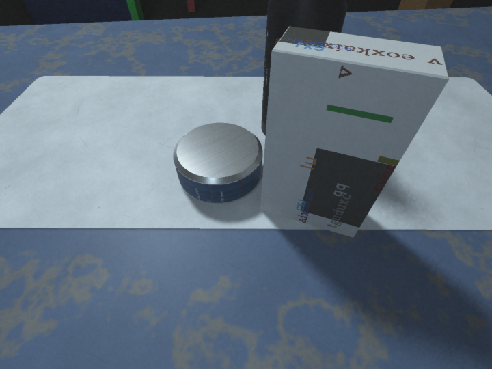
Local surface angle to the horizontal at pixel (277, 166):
90 degrees
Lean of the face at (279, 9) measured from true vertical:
28 degrees
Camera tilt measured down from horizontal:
49 degrees
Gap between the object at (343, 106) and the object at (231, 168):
1.1 centimetres
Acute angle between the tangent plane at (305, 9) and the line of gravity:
29 degrees
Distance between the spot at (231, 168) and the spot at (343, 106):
11.3 centimetres
